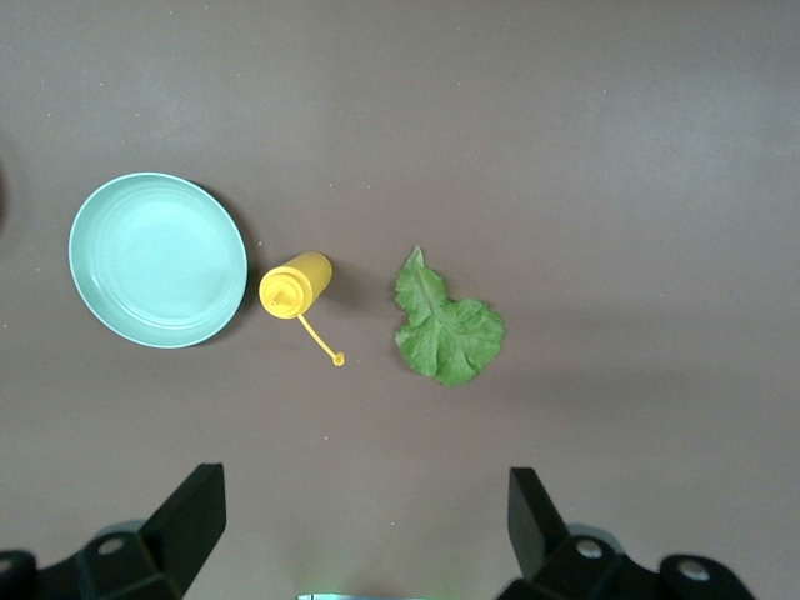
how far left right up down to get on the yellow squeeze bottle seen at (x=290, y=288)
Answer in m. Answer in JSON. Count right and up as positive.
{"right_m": -0.083, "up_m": 0.042}
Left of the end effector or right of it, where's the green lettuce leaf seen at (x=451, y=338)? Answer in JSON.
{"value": "right"}
